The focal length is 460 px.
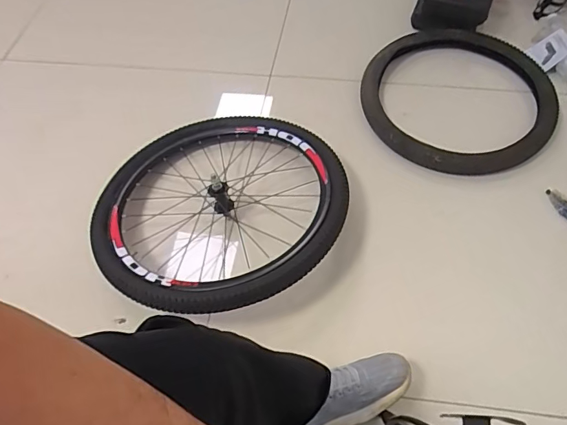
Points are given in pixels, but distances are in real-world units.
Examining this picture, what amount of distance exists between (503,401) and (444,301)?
199 millimetres

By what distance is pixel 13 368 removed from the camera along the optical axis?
0.258 m

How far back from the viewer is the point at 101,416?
0.896 feet

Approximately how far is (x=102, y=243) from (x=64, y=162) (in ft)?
1.555

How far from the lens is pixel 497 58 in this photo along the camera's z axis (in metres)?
1.162

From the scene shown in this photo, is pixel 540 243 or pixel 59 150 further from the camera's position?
pixel 59 150

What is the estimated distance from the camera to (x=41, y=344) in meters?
0.274

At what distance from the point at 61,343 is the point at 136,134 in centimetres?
110.5

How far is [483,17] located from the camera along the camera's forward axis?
4.015ft

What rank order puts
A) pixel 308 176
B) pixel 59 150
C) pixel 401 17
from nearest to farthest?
pixel 308 176 → pixel 59 150 → pixel 401 17

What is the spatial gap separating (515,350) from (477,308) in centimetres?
9.8

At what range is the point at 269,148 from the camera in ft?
3.627

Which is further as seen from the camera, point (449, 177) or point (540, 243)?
point (449, 177)

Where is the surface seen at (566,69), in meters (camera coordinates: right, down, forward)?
(0.734, -0.371, 1.130)

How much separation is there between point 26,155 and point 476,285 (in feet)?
3.893

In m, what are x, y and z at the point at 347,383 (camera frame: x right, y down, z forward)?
(0.103, 0.274, 0.725)

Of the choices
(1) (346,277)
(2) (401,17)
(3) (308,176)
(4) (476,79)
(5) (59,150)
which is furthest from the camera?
(2) (401,17)

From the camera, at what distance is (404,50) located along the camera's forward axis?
121.8cm

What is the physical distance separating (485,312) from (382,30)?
1300 mm

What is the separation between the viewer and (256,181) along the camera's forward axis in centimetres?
102.6

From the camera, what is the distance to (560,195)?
96.3 centimetres

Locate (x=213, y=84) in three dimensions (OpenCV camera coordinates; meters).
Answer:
(-0.195, -0.361, 1.296)
